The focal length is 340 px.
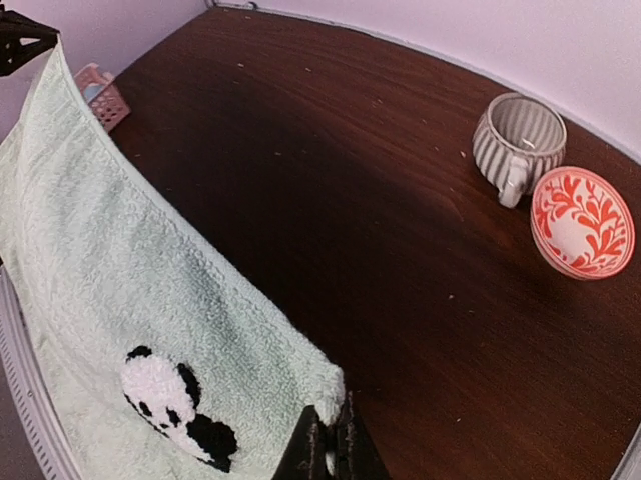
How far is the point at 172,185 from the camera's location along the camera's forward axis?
0.429m

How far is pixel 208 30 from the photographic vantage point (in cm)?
65.1

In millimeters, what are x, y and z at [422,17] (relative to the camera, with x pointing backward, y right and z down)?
(-449, 155, -353)

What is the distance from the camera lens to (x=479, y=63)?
0.447m

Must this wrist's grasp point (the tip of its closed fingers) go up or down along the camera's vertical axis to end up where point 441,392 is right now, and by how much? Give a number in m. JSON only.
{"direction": "down", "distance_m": 0.078}

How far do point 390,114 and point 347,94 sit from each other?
2.94 inches

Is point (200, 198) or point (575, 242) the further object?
point (200, 198)

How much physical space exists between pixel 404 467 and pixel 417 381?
0.078m

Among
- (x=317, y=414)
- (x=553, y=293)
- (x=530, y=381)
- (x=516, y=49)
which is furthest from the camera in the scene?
(x=516, y=49)

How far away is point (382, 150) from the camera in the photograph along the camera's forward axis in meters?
0.389

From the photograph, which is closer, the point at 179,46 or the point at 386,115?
the point at 386,115

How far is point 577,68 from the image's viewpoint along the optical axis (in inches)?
12.91

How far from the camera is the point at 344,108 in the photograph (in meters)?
0.434

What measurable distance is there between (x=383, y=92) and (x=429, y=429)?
0.410 m

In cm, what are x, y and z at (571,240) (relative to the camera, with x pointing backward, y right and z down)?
(-28.1, 24.8, 0.3)

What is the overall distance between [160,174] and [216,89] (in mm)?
182

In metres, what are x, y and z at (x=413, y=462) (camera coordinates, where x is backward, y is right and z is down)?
(-0.236, 0.074, 0.189)

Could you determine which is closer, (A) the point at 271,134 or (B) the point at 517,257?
(B) the point at 517,257

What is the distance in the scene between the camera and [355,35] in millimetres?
520

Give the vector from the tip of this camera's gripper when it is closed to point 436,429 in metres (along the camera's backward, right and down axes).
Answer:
(-0.154, 0.092, 0.108)

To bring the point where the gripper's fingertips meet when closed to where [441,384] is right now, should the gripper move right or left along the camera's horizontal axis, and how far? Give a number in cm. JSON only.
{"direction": "right", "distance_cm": 9.8}

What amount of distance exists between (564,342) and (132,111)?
2.448ft

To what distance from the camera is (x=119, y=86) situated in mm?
623

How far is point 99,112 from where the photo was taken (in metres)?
0.493

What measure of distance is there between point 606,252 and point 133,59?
98.7 centimetres

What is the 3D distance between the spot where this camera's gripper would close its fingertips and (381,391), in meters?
0.200

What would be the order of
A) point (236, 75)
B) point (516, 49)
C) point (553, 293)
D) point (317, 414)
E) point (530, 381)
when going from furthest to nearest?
1. point (236, 75)
2. point (516, 49)
3. point (553, 293)
4. point (530, 381)
5. point (317, 414)
